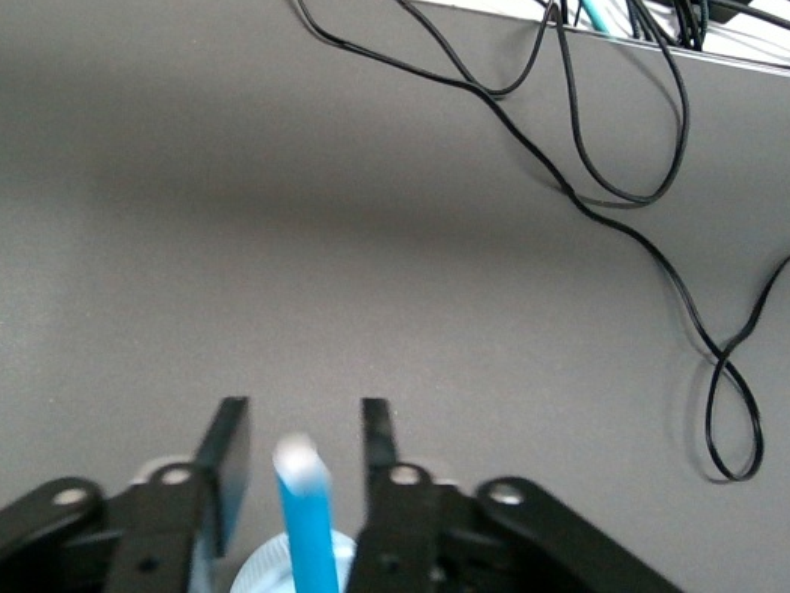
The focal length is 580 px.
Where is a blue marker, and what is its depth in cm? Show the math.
Location: (301, 471)
Edge pixels: (284, 518), (330, 511)
Apparent span = sqrt((330 - 284)^2 + (518 - 511)^2) = 47 px
Actual span: about 1.1 cm
Distance from the camera = focal length * actual span / apparent span = 580 * 1.1 / 47 = 13.6 cm
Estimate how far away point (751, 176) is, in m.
0.429
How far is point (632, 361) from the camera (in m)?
0.360
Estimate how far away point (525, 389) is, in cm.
34.3
